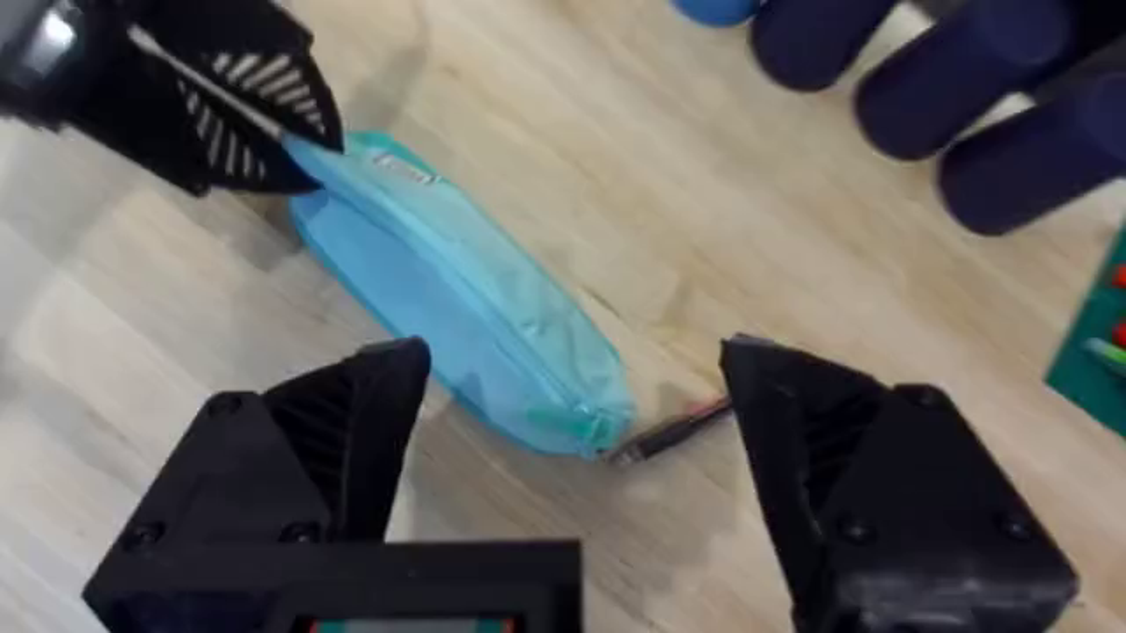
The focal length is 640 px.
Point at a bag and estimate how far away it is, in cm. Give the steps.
Location: (467, 317)
Edges: (305, 141), (615, 445)
Apparent size = √((615 - 305)² + (445 - 141)²) = 434 px
Physical size ≈ 20.7 cm
Distance from the camera = focal length × physical size / apparent size = 640 × 20.7 / 434 = 30.5 cm
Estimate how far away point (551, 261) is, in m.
0.40
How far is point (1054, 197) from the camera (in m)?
0.39
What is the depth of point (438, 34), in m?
0.41
